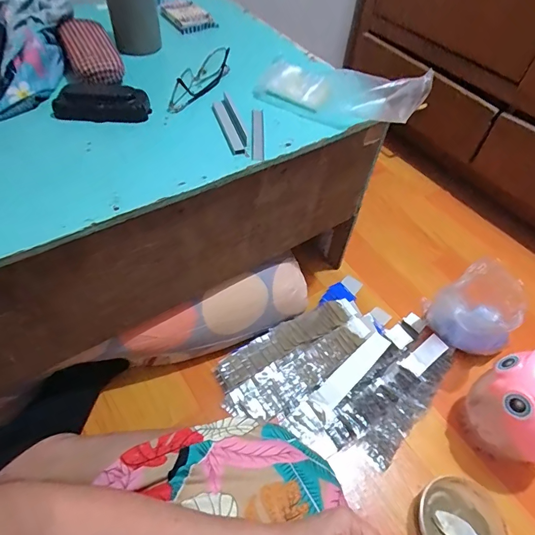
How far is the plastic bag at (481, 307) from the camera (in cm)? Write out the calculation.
Edges: (510, 274), (447, 345)
Real size: about 15.8 cm
Size in pixels = sqrt((510 - 447)^2 + (345 - 274)^2) = 95 px
Focal length: about 380 px
Depth = focal length * real size / size in pixels = 380 * 15.8 / 95 = 63.2 cm
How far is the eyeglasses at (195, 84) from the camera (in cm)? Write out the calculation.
Edges: (228, 47), (168, 111)
Real size: about 11.9 cm
Size in pixels = sqrt((228 - 168)^2 + (111 - 47)^2) = 88 px
Depth = focal length * real size / size in pixels = 380 * 11.9 / 88 = 51.4 cm
